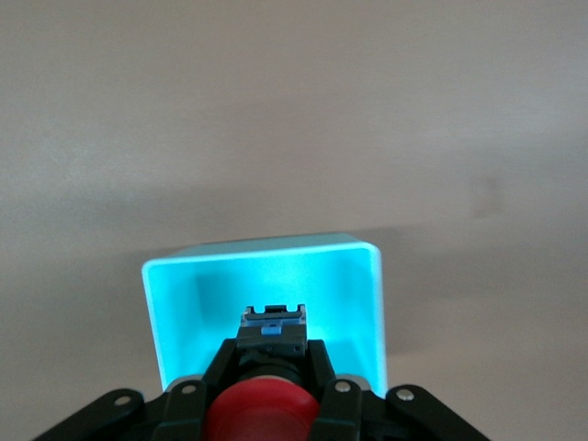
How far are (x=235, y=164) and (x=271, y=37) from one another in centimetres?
9.7

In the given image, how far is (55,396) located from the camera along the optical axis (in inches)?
12.29

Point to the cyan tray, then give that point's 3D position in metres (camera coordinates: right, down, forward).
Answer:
(267, 266), at (-0.023, 0.034, 0.288)

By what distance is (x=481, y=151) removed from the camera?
0.895 ft

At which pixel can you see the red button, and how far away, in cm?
(262,416), 9.5 cm

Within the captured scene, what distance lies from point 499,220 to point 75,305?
1.165 feet

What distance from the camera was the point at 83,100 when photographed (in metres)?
0.269

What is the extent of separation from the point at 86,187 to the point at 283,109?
0.167 meters

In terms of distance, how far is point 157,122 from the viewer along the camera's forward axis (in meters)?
0.271

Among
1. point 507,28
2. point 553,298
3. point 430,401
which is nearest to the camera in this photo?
point 430,401

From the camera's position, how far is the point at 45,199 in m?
0.282

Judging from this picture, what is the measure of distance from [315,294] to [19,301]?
0.816 ft

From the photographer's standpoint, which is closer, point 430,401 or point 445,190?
point 430,401

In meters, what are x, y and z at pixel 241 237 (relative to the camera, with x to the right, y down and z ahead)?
(-0.045, 0.010, 0.286)

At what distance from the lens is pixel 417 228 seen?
0.930ft

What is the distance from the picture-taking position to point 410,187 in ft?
0.913

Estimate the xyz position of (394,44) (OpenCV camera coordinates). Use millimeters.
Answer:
(72, -132, 260)

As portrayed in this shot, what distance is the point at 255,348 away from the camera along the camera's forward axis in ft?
0.444
